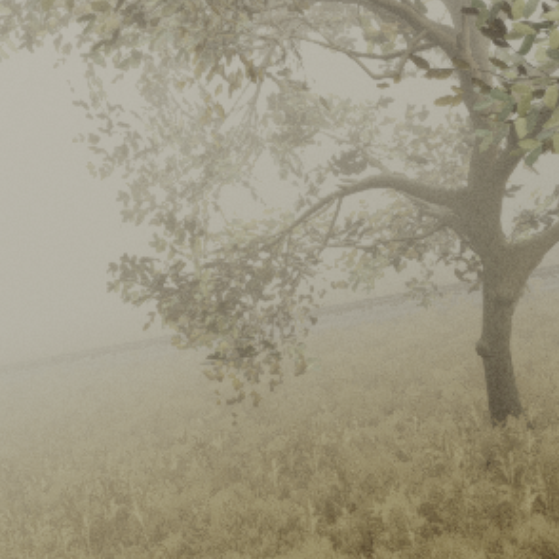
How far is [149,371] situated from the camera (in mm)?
20471

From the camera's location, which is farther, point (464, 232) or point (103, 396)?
point (103, 396)

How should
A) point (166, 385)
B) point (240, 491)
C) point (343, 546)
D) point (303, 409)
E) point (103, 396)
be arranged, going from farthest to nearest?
point (103, 396)
point (166, 385)
point (303, 409)
point (240, 491)
point (343, 546)

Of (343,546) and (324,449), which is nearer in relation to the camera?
(343,546)

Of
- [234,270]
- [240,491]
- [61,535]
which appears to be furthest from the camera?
[234,270]

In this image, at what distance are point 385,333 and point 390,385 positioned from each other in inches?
285

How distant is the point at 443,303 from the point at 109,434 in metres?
12.3

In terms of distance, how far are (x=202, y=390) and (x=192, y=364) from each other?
5.15 meters

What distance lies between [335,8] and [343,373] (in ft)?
25.2

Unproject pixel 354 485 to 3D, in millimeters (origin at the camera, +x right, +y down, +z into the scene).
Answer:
(939, 2634, 7531)

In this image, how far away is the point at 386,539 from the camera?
6345 millimetres

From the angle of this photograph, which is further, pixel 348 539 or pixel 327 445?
pixel 327 445

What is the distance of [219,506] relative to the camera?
7.29 metres

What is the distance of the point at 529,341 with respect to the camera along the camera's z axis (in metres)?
15.0

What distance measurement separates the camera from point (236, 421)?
11382mm

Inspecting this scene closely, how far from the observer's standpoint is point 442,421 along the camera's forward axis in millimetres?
9527

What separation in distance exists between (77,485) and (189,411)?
15.4 ft

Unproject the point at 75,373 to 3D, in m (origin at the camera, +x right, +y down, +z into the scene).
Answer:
(-8.10, 3.81, 23.56)

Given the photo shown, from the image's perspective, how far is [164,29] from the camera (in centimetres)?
707

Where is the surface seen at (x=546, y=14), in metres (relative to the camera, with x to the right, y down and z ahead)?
(1.77, -1.74, 4.26)

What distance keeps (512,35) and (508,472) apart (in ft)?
16.4

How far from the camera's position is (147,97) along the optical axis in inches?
539

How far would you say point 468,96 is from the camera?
7861 mm
